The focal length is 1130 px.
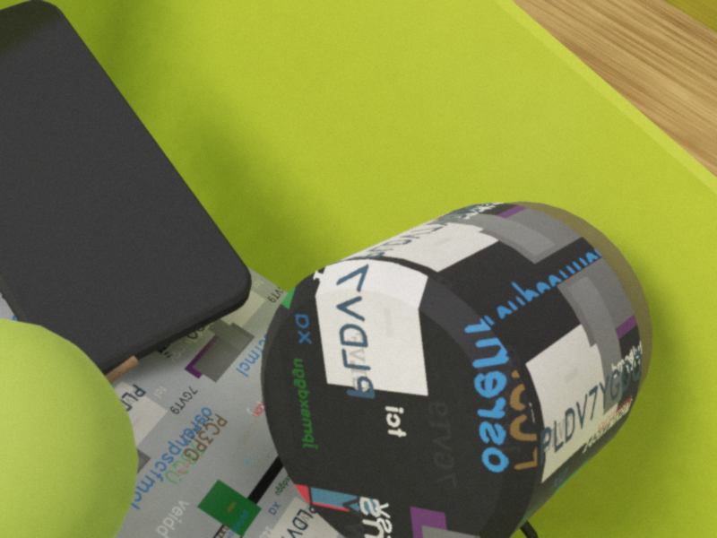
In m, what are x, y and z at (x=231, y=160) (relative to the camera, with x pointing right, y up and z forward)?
(-0.058, 0.049, 0.514)

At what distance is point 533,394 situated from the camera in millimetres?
278

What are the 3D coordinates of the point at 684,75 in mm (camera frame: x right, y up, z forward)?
(222, 131, 768)

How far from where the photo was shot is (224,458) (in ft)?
1.120

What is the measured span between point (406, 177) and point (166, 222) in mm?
111

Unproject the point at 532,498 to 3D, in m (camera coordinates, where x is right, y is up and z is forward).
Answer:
(0.044, -0.058, 0.284)

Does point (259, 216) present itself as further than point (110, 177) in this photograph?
Yes

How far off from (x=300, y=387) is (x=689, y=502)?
17.9 centimetres

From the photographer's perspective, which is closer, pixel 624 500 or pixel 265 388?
pixel 265 388

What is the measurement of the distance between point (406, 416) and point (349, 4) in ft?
0.615

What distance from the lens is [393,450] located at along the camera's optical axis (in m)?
0.296

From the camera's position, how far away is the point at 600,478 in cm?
44.0

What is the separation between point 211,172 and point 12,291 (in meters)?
0.198

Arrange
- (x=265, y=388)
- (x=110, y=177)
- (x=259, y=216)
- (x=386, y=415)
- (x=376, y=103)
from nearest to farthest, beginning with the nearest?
(x=386, y=415) < (x=265, y=388) < (x=110, y=177) < (x=376, y=103) < (x=259, y=216)

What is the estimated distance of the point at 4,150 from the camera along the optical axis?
0.369 metres

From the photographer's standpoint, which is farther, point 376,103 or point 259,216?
point 259,216

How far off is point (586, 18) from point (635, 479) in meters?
0.432

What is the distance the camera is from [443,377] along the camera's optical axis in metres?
0.281

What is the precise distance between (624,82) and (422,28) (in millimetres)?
377

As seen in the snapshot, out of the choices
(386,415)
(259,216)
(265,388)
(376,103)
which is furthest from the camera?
(259,216)

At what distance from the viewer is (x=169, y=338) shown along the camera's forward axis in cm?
34.7

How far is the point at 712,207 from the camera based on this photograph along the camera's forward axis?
1.148 feet

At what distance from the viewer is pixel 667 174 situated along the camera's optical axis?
1.168ft
